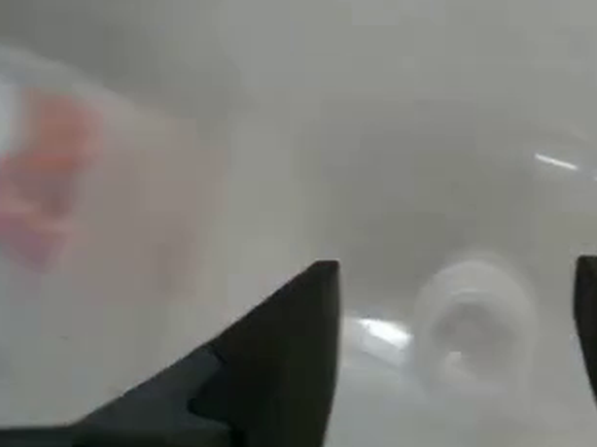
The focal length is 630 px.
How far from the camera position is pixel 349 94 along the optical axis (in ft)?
0.712

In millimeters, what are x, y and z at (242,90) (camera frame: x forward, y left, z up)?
(230, 19, 48)

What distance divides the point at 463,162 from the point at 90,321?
148 mm

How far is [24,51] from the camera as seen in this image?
0.261 m

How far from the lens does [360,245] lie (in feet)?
0.709

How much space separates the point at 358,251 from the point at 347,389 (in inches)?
1.84

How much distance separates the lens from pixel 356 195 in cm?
21.6

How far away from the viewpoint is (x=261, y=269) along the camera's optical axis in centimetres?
22.8

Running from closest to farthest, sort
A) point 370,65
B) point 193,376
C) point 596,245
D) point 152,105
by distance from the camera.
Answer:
1. point 193,376
2. point 596,245
3. point 370,65
4. point 152,105

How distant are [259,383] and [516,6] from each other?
172mm

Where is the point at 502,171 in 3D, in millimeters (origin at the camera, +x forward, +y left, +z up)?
(199, -66, 17)

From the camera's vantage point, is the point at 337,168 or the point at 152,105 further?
the point at 152,105

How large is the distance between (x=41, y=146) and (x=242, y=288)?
0.097m

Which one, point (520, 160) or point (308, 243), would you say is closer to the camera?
point (520, 160)

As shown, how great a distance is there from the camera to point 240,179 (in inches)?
9.09

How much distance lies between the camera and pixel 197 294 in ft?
0.777

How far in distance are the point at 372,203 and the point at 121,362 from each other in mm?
110

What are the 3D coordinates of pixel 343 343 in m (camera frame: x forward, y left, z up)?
(0.219, -0.016, -0.040)

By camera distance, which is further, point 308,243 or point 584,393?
point 308,243

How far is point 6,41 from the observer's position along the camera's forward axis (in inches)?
10.38

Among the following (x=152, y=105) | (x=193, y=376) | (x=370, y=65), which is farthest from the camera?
(x=152, y=105)

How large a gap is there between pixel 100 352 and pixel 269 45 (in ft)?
0.419

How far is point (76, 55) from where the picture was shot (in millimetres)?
253
